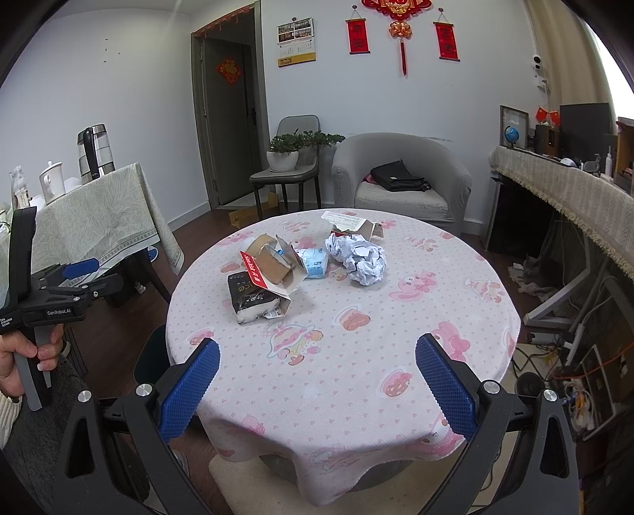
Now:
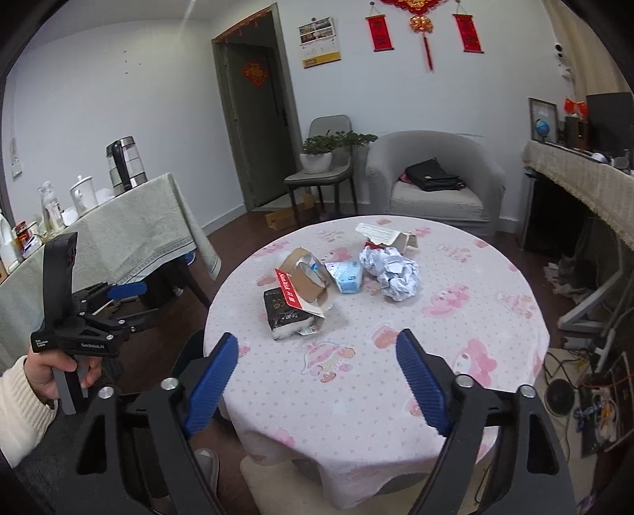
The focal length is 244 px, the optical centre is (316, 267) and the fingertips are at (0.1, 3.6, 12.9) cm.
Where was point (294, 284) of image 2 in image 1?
[259, 266]
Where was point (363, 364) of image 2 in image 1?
[332, 346]
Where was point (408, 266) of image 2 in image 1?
[375, 250]
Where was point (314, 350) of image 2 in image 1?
[280, 333]
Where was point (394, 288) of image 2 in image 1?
[361, 272]
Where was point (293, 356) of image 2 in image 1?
[258, 340]
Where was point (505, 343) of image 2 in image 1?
[477, 325]
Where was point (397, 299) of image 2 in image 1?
[364, 283]
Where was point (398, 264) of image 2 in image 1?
[365, 248]
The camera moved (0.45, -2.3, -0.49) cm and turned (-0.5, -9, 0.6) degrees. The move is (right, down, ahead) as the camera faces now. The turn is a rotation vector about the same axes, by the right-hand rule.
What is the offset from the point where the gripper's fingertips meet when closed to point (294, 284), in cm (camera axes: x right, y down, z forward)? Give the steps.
In image 1: (259, 266)
Lens distortion: small
With the camera's turn undone = (259, 266) rotated by (0.5, 9, -0.6) degrees = (298, 264)
Parallax in y = 264 - 284 = -20 px
Pixels from centre = 264 - 267 = -3 px
Depth = (focal length * move down - pixels from centre * move ahead) / parallax = (244 * (-2.3) - (-3) * (-0.49)) / (-20) = (-561.2 - 1.47) / (-20) = -562.67 / (-20) = 28.1 cm
Right of the camera = (x - centre x) * depth / focal length = (294 - 316) * 28.1 / 244 = -2.5 cm
Down from the camera = (y - centre y) * depth / focal length = (284 - 267) * 28.1 / 244 = 2.0 cm
From the fingertips = (right, down, depth) - fingertips = (-2.5, 2.0, 28.1) - (0.1, 3.6, 12.9) = (-2.6, -1.6, 15.2) cm
Between the fingers? no
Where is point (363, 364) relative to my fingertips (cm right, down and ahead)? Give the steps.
In image 1: (332, 346)
Lens distortion: too large to triangulate
Depth ≈ 22.6 cm
Right of the camera ≈ 4.7 cm
Down from the camera ≈ 9.7 cm
From the fingertips = (right, down, depth) - fingertips = (4.7, 9.7, 22.6) - (0.1, 3.6, 12.9) = (4.6, 6.1, 9.7) cm
Between the fingers? no
